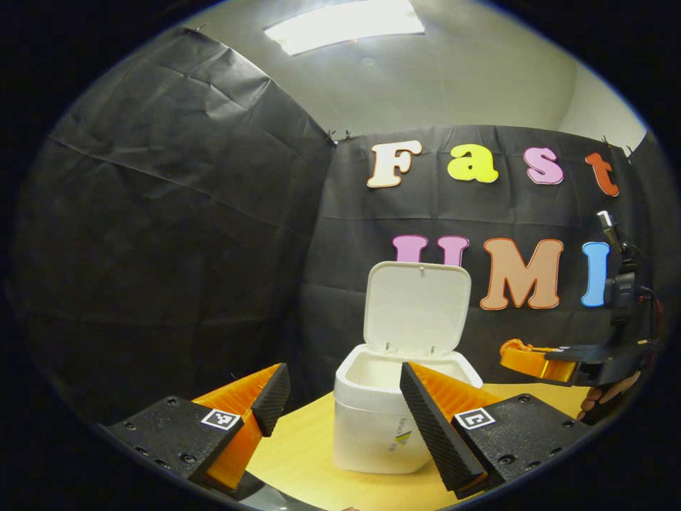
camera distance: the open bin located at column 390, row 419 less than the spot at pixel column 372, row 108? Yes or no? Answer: yes
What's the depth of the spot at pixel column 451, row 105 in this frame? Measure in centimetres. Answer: approximately 139.4 cm
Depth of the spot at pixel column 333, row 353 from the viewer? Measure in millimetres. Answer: approximately 933 mm
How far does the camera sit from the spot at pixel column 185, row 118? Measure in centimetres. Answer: approximately 34.5 cm
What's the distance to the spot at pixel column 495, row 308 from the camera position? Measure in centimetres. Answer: approximately 67.5 cm
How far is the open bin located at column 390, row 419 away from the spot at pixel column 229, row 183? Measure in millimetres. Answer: approximately 702 mm
